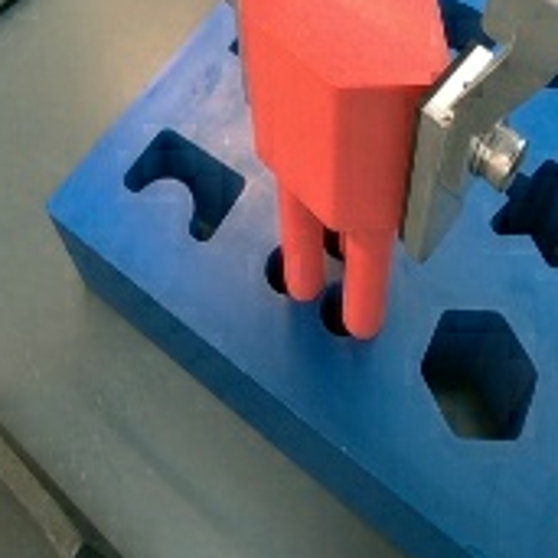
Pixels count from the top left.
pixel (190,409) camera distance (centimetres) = 24
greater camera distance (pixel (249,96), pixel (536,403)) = pixel (536,403)
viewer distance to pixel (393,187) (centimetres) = 12
